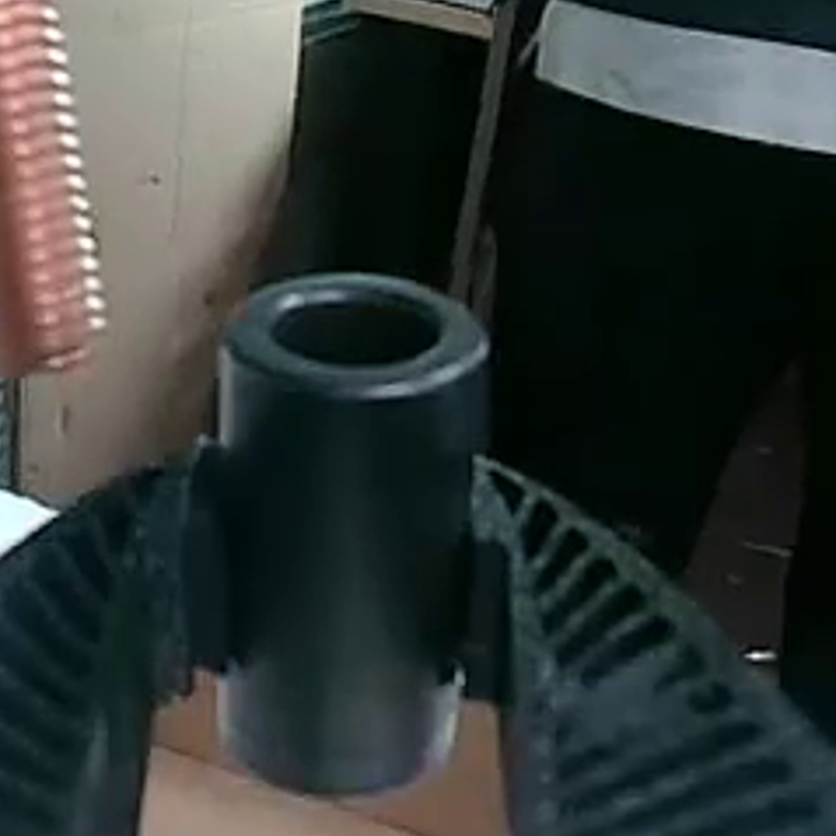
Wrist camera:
Query: How wide does the black sleeve measure?
1. 22 mm 2. 43 mm
Result: 1
